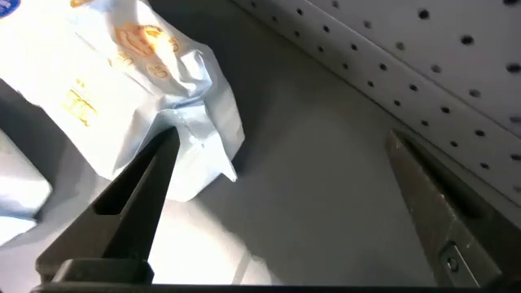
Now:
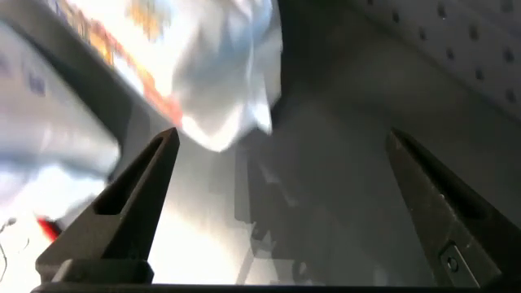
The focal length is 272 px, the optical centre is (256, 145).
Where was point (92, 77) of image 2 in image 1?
[27, 116]
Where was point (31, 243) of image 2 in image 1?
out of view
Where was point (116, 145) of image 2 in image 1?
[42, 182]
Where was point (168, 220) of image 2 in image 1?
hidden
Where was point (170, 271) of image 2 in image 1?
out of view
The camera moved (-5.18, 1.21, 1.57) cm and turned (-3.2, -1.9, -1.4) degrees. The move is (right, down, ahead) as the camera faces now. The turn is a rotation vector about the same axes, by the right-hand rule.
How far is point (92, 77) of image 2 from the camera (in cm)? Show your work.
Same point in image 1: (27, 116)
Lens distortion: small
Corrected for the turn = (27, 116) rotated by (3.2, 1.9, 1.4) degrees = (41, 96)
Disparity in x = 41 - 92 = -51 px
Pixels from centre = 41 - 256 = -215 px
Depth = (focal length × move right - pixels from centre × move ahead) / disparity = (272 × (-5.18) - (-215) × 1.57) / (-51) = (-1408.96 - (-337.55)) / (-51) = -1071.41 / (-51) = 21.0 cm
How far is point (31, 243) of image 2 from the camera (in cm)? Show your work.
Same point in image 1: out of view, so can't triangulate
Estimated depth ≈ 18.8 cm
